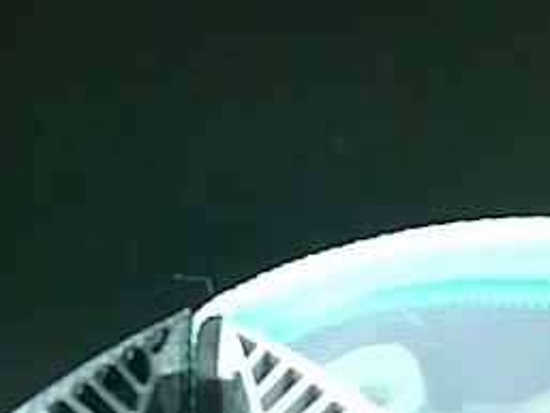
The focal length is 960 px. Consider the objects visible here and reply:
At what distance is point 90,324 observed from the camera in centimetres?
26.2

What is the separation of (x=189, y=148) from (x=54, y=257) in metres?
0.047

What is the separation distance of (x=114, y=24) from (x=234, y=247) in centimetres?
6.9

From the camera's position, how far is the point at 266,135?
10.29 inches

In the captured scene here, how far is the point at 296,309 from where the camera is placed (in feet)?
0.513

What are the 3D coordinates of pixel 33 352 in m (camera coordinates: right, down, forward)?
(-0.065, 0.039, 0.262)

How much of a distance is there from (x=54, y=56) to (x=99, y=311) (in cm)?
7.1

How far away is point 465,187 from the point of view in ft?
0.845

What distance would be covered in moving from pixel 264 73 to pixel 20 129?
0.224 feet

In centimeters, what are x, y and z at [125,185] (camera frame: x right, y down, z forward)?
(-4.1, -0.6, 26.3)

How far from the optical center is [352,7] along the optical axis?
0.261 m

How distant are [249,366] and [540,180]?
0.497 ft

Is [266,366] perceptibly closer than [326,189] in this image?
Yes

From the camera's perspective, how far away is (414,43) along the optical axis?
0.260m

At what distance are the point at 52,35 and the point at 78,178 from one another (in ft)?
0.131

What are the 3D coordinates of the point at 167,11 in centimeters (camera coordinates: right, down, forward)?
(-2.9, -5.3, 26.4)

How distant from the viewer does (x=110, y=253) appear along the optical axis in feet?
0.861

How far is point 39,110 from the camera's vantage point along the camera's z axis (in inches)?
10.45

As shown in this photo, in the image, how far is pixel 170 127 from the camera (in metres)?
0.263
